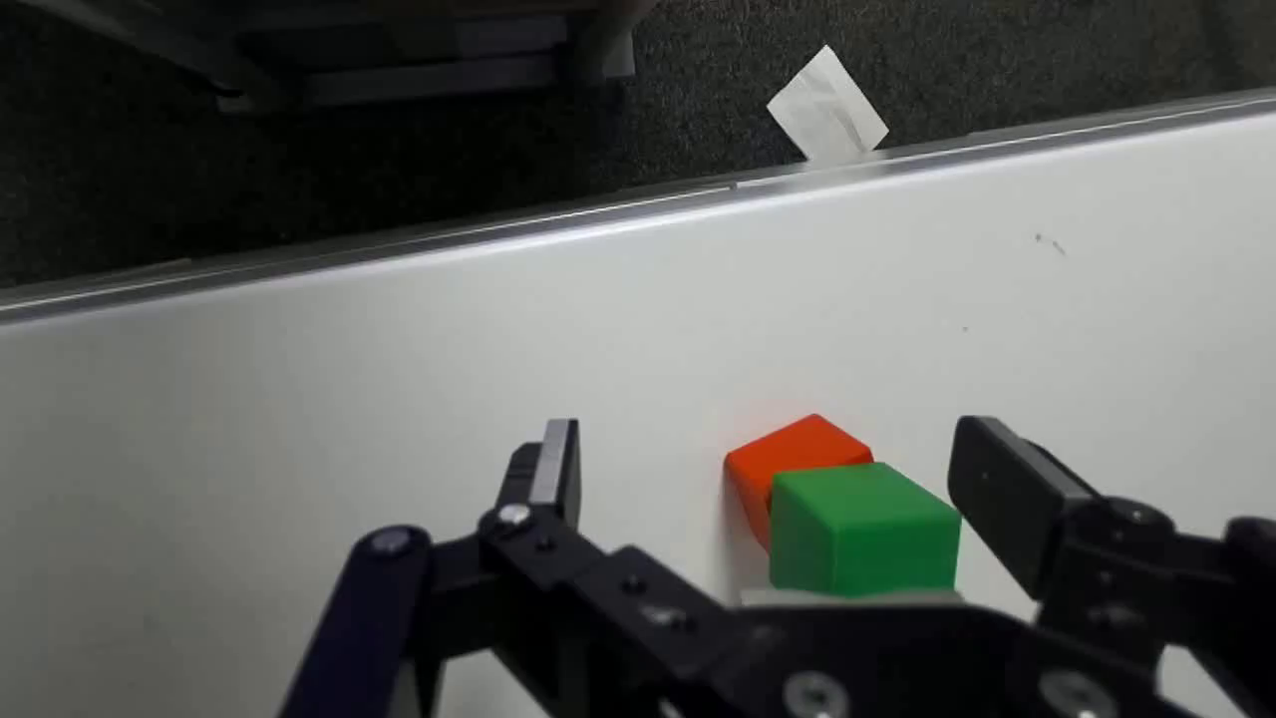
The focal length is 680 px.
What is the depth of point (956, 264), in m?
0.325
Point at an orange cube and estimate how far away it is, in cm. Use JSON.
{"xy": [808, 445], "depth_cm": 30.0}
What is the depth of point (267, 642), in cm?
29.7
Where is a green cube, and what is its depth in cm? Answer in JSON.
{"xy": [865, 532], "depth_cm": 22.7}
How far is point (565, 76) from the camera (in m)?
1.034
